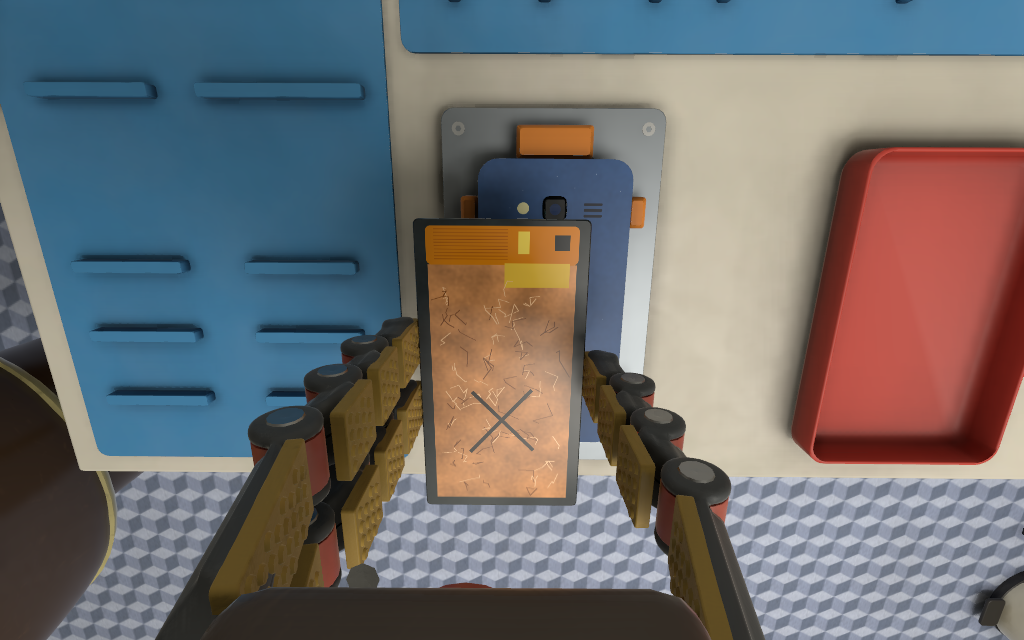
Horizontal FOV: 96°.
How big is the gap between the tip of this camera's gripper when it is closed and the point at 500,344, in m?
0.02

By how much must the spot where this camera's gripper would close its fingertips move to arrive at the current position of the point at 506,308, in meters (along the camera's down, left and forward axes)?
(-0.030, -0.002, 0.007)

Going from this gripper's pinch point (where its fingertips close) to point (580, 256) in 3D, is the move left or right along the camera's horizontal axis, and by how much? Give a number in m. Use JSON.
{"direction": "right", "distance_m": 0.029}

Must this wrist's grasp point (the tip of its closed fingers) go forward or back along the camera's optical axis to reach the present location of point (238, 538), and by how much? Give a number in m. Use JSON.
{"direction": "back", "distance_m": 0.099}

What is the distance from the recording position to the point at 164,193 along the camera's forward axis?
23.1cm

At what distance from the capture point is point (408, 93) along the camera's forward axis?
0.719 ft

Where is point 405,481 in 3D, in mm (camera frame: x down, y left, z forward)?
(442, 292, 1269)

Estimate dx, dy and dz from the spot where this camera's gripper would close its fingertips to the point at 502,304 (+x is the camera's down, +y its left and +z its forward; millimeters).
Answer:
(-32, 0, 6)

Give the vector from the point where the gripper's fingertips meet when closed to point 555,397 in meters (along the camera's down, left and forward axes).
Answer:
(0.005, -0.021, 0.017)

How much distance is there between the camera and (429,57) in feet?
0.70

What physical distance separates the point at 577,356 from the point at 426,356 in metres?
0.06

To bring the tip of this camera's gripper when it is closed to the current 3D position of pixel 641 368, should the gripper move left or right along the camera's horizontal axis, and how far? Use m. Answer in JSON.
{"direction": "right", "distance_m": 0.073}

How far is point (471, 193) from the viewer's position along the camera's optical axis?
0.732 feet

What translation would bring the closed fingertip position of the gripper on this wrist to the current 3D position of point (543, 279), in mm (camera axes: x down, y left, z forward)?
(-41, -16, 3)

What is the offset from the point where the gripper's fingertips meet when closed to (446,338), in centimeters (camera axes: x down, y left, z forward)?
(-1.9, 2.1, 1.0)

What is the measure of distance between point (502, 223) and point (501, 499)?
115 millimetres

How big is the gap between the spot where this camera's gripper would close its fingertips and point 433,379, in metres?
0.03

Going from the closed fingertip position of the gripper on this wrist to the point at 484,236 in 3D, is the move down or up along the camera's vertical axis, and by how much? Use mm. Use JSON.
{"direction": "up", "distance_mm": 56}

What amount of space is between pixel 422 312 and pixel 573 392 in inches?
2.62

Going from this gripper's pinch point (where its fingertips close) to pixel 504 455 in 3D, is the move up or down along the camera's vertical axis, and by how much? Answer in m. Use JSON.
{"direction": "down", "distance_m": 0.030}
